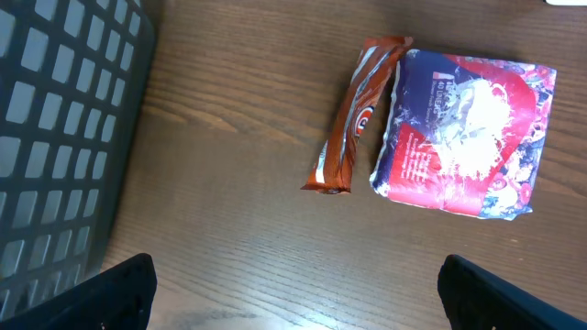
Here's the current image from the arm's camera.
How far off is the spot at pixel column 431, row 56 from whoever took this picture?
26cm from the camera.

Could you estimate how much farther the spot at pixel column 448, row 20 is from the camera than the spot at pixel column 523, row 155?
Roughly 8cm.

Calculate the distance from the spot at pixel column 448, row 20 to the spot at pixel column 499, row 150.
Straight line: 16cm.

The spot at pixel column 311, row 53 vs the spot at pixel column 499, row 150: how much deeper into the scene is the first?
Close to 9cm.

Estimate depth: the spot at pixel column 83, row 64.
Roughly 24cm from the viewpoint.

